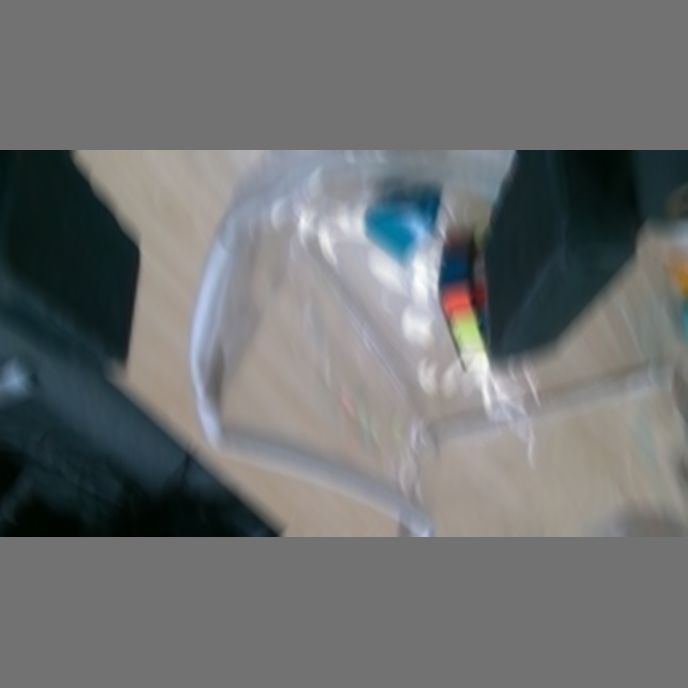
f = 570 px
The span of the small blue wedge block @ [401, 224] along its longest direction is 1.7 inches.
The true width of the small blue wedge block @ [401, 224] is 1.1 inches.
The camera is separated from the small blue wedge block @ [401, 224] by 12.4 inches.
